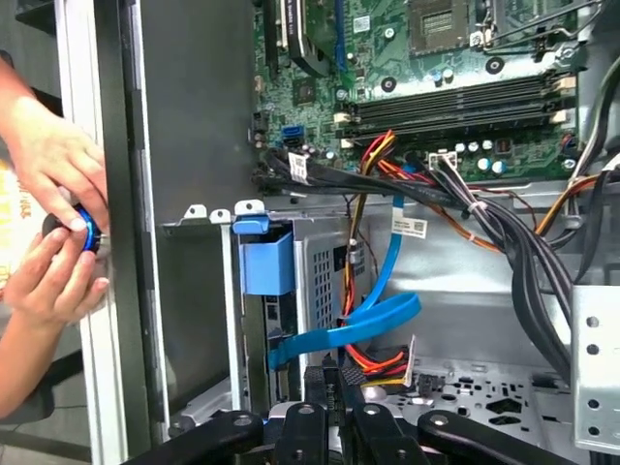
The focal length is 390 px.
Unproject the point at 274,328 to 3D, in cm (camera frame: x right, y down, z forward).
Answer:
(-1.7, 4.7, 19.8)

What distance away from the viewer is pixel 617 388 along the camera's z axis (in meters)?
0.133

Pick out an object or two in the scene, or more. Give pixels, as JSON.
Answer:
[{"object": "flat blue wire", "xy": [356, 329]}]

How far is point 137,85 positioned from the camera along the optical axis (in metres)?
0.205

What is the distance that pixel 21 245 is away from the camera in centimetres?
61.3

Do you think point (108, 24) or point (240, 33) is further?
point (240, 33)

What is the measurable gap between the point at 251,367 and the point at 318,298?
0.169 ft

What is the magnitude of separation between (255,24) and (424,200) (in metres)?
0.230

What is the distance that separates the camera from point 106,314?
47.3 centimetres

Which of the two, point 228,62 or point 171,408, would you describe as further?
point 228,62

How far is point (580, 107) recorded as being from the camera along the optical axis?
0.252 m

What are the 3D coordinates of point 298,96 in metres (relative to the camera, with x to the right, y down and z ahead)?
(-0.008, -0.120, 0.328)

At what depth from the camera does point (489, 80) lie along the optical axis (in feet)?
0.884

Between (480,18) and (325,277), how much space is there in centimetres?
21.3

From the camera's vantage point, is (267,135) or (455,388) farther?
(267,135)

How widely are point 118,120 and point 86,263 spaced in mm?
276

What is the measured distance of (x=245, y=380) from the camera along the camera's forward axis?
209 mm

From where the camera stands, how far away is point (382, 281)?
265mm
